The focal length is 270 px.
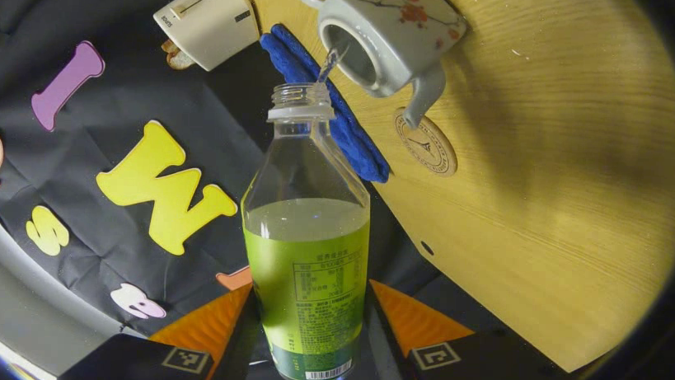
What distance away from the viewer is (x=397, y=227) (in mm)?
792

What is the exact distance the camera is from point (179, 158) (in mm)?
554

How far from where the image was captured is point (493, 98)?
0.492ft

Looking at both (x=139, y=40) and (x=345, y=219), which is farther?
(x=139, y=40)

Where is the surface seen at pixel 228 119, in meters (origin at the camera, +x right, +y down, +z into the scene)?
(-0.248, -0.185, 0.549)

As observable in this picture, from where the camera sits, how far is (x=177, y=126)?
0.529 m

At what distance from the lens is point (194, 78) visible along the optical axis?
49.7 centimetres

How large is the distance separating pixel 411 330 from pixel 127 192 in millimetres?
758

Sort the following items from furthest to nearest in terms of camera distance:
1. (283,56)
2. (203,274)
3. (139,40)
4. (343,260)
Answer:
1. (203,274)
2. (139,40)
3. (283,56)
4. (343,260)

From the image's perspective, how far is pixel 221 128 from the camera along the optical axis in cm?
55.4

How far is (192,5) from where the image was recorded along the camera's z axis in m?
0.264

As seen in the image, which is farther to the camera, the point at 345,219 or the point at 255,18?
the point at 255,18

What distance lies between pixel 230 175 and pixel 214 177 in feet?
0.135

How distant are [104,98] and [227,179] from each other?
17.16 inches

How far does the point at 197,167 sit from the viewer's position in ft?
1.887

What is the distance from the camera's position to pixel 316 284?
0.101 m

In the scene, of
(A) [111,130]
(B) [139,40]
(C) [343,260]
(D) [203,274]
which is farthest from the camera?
(D) [203,274]

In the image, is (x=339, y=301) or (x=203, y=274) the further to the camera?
(x=203, y=274)

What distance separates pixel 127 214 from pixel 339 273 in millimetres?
766

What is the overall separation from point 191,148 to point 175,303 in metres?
0.644

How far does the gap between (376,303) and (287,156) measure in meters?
0.089

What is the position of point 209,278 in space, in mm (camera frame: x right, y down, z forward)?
(-393, 322, 717)

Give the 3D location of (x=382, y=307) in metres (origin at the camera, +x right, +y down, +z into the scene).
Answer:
(0.023, 0.064, 0.114)
